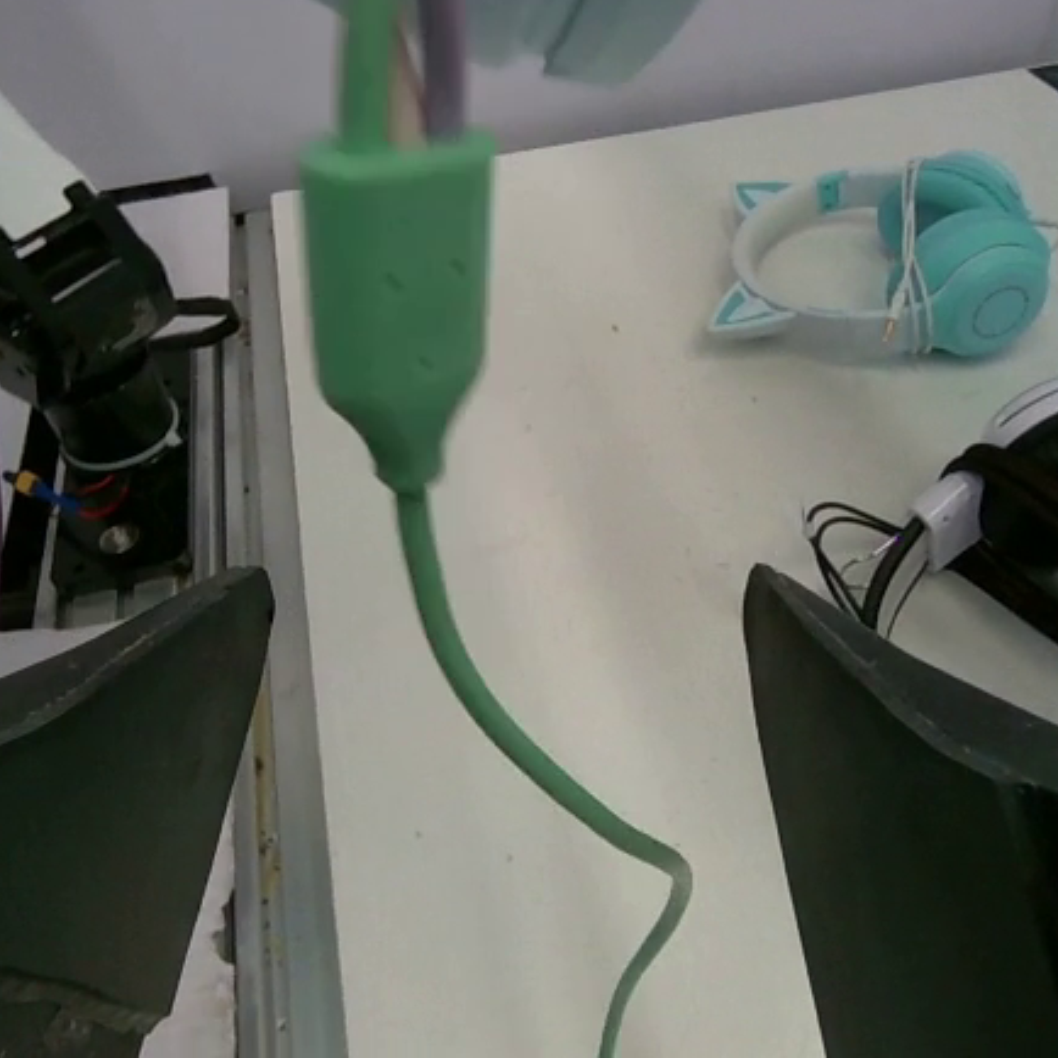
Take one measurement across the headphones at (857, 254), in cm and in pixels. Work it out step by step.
Actual size ≈ 18.3 cm
Edge pixels: (732, 254), (1049, 254)
Size in pixels = 1049 - 732 = 317 px
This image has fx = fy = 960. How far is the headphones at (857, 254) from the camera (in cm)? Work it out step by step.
Distance = focal length × actual size / size in pixels = 960 × 18.3 / 317 = 55.4 cm
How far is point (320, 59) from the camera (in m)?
0.720
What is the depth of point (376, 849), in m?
0.380
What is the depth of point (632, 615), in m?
0.453
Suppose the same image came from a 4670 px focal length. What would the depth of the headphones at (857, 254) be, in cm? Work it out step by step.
Distance = focal length × actual size / size in pixels = 4670 × 18.3 / 317 = 269.6 cm
